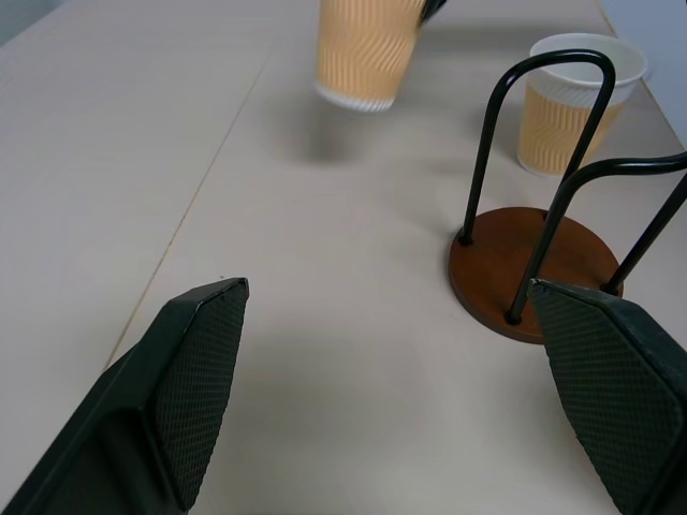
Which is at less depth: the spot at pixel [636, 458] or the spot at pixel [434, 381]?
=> the spot at pixel [636, 458]
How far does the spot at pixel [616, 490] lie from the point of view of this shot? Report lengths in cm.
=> 7.0 centimetres
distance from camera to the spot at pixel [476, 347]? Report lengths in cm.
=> 24.5 centimetres
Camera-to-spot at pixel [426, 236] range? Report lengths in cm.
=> 29.9 centimetres
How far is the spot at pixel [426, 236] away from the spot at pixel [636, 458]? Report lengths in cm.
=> 23.8 centimetres
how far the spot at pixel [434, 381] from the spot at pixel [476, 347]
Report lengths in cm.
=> 3.4 centimetres
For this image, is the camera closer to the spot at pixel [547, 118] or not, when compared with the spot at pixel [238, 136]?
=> yes
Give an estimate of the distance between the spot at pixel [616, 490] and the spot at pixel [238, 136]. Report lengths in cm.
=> 38.1 centimetres
